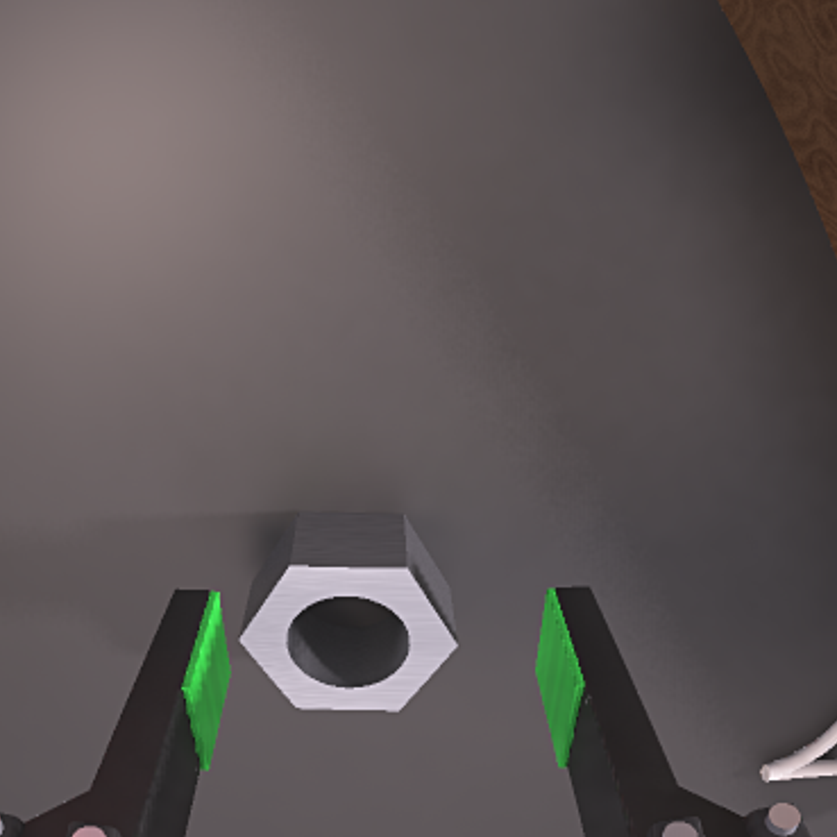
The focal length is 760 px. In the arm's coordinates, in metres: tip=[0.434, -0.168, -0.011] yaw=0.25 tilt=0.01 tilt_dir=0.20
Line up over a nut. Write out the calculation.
Nut: pixel (341, 652)
Going straight down, the gripper lands at: (381, 554)
Gap right in the image ≈ -0.009 m
Gap up in the image ≈ -0.020 m
Image right, in the arm's axes = (cos(yaw), sin(yaw)) = (cos(0.25), sin(0.25)) = (0.969, 0.247)
Image up, in the arm's axes = (-sin(yaw), cos(yaw)) = (-0.247, 0.969)
Move = gap right × image right + gap up × image up = -0.009 × (0.969, 0.247) + (-0.020) × (-0.247, 0.969) = (-0.004, -0.022) m
Target = tip + move = (0.434, -0.168) + (-0.004, -0.022) = (0.430, -0.190) m
Length of the move = √((-0.004)² + (-0.022)²) = 0.022 m
Lined up before moving (within 0.02 m)? 0.022 ≥ 0.02, so no
